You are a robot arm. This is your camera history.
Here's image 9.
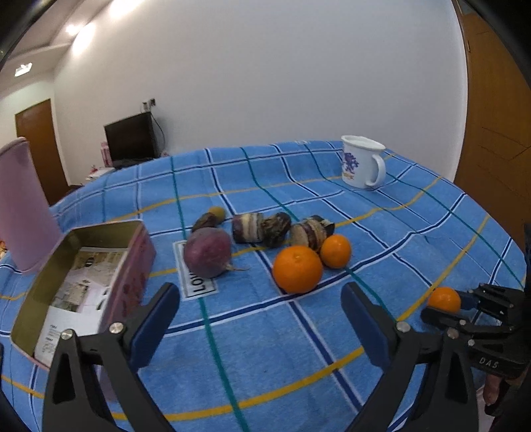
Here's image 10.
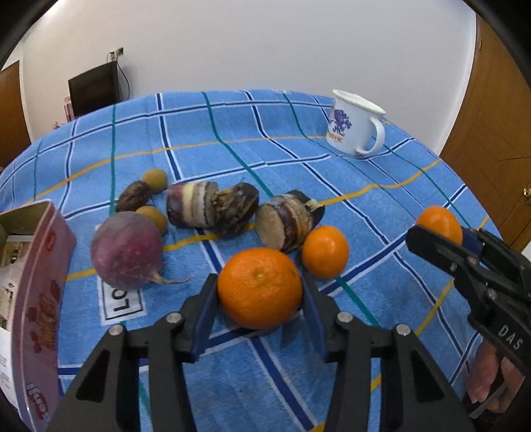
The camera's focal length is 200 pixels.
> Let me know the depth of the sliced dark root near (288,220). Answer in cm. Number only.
13.6
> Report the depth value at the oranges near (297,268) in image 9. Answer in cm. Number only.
17.5
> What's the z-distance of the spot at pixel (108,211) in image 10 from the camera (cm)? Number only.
15.8
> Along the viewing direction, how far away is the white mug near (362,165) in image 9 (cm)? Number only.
35.6
